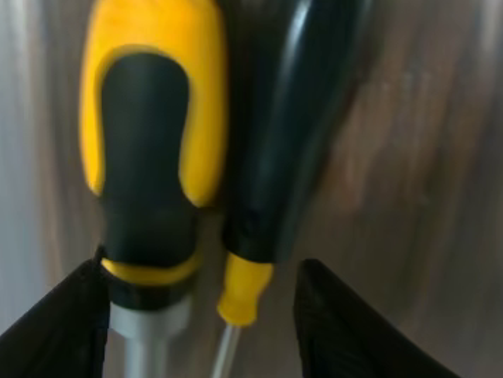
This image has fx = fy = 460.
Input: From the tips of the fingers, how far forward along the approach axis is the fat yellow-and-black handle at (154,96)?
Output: Approximately 8 mm.
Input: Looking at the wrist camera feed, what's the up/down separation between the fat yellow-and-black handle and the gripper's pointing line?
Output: Up: 41 mm.
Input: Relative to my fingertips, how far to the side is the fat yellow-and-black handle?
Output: Left: 8 mm.
